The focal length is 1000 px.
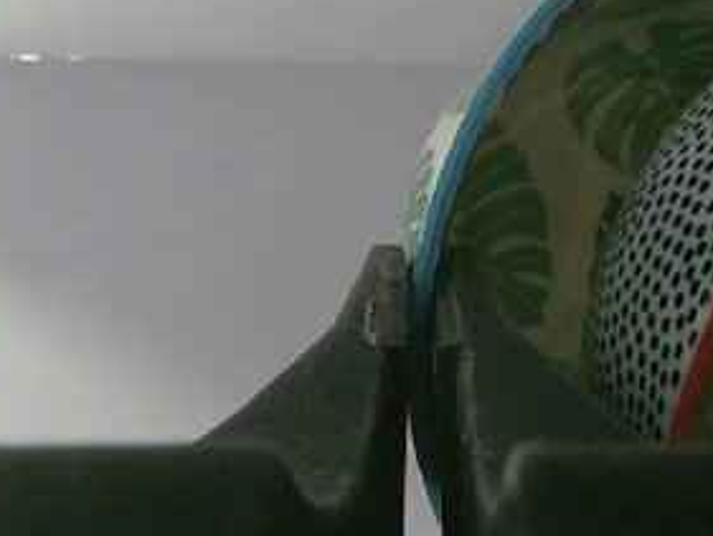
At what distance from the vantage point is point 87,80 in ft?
2.63

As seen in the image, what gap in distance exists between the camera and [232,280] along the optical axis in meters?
0.74

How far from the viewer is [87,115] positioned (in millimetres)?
798

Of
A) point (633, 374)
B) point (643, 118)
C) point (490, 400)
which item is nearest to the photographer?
point (490, 400)

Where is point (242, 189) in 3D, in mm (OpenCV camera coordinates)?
(-84, -60, 749)

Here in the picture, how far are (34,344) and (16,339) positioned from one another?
0.02m

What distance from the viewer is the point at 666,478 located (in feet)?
0.11

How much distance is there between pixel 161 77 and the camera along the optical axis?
0.78 meters

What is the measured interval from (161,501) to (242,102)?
0.74 metres

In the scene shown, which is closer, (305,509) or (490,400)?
(305,509)

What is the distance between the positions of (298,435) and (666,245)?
0.05m

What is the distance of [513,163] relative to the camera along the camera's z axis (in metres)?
0.17

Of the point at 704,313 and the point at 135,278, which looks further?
the point at 135,278

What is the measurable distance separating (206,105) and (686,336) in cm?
69.2

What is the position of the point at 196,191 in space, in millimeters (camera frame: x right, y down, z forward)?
(-120, -59, 761)

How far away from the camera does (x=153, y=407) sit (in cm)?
75.2

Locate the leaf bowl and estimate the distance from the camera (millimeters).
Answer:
(620, 85), 172 millimeters

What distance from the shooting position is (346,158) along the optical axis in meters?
0.72
